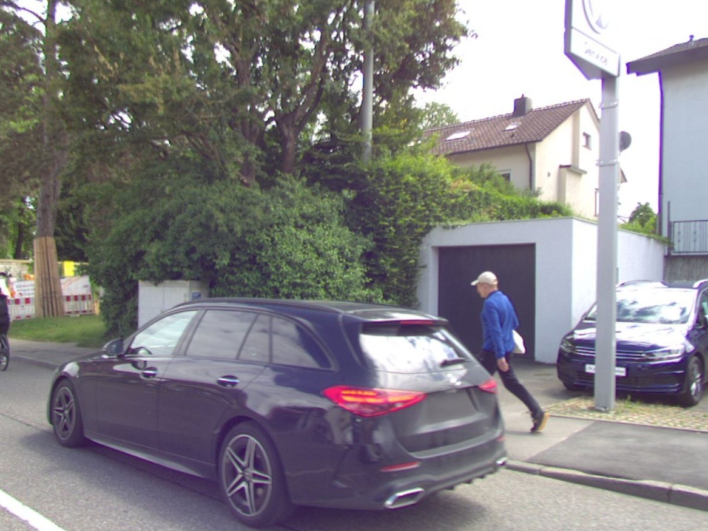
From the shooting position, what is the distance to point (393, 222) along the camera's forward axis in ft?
44.7

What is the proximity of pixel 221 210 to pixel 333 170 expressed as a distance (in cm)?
371

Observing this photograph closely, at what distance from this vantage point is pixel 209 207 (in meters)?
11.3

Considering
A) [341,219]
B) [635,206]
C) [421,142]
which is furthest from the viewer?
[635,206]

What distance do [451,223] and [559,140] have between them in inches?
651

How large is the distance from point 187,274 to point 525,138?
18350 millimetres

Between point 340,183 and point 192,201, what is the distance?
4.17m

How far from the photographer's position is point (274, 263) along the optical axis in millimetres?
11441

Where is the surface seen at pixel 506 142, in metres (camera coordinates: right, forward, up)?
(6.67, 27.07, 5.25)

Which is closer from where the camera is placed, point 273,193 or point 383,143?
point 273,193

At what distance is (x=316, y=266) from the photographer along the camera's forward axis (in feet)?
39.2

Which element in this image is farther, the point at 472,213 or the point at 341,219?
the point at 472,213

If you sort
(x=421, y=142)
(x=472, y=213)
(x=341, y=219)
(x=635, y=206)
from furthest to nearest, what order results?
(x=635, y=206), (x=421, y=142), (x=472, y=213), (x=341, y=219)

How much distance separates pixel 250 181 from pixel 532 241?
6077mm

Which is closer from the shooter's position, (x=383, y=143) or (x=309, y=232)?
(x=309, y=232)

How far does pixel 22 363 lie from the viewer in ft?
39.1

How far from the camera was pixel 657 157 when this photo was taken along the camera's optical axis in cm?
1914

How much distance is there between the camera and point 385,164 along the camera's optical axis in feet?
44.8

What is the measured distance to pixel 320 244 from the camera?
12065mm

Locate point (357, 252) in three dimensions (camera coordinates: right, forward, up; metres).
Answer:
(0.05, 12.83, 0.27)

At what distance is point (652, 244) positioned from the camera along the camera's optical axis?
16067 millimetres

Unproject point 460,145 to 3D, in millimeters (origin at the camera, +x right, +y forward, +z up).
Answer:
(4830, 28104, 5318)

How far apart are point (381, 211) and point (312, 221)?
190 centimetres
